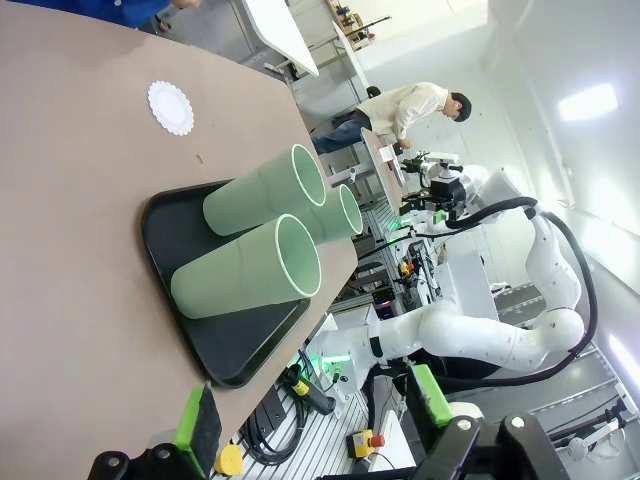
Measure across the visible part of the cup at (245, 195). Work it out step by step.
Actual size ≈ 16.4 cm
Edges: (203, 209), (319, 171)
Size in pixels = sqrt((319 - 203)^2 + (209 - 171)^2) = 122 px
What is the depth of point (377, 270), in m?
2.56
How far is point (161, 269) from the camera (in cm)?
36.6
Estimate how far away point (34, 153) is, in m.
0.25
